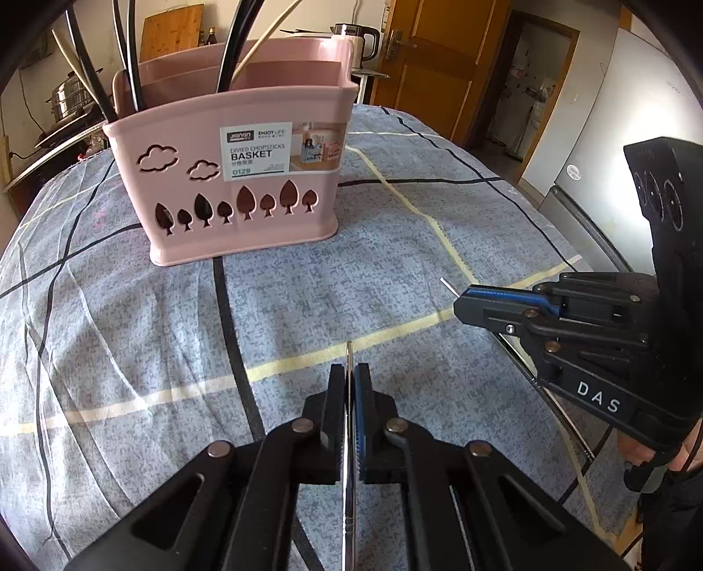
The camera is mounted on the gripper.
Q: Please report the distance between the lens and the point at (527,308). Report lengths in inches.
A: It's roughly 4.4 inches from the lens.
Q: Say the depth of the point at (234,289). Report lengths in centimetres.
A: Roughly 15.2 centimetres.
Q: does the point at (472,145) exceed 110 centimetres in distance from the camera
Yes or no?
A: Yes.
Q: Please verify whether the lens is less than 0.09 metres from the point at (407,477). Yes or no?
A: Yes.
